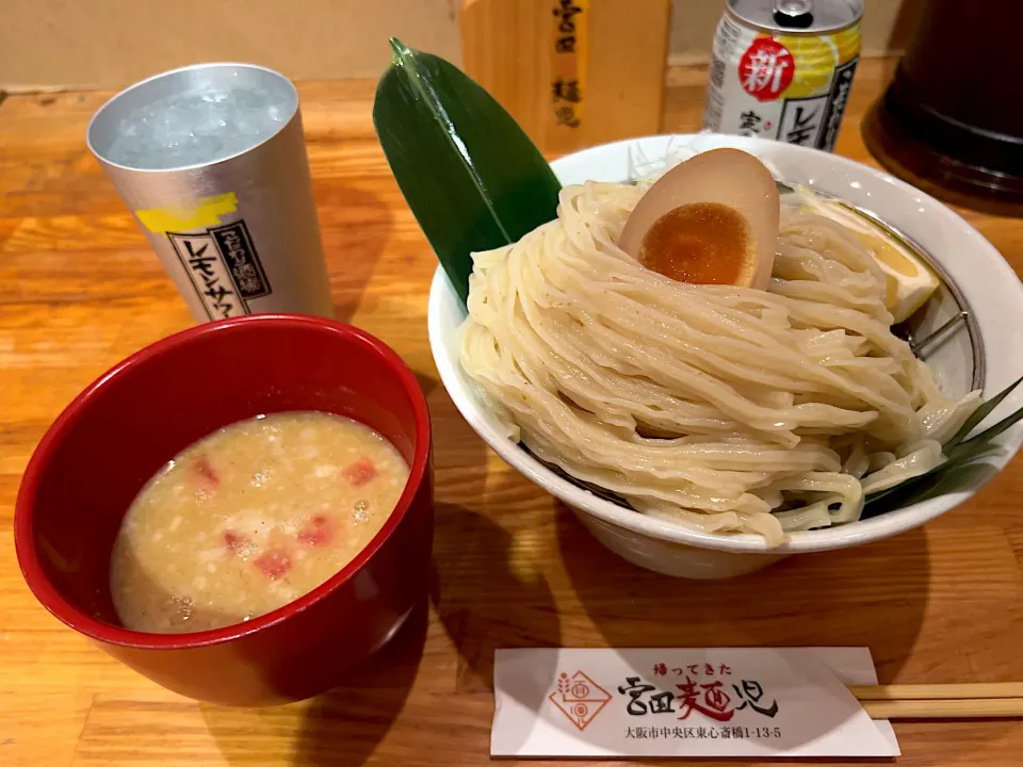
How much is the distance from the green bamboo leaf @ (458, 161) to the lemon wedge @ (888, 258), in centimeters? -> 15.1 centimeters.
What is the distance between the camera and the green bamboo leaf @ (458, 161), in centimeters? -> 33.5 centimeters.
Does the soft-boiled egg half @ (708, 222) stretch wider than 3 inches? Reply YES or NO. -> NO.
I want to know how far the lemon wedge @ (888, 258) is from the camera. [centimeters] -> 32.5 centimeters.
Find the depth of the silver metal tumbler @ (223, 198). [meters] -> 0.333 meters.
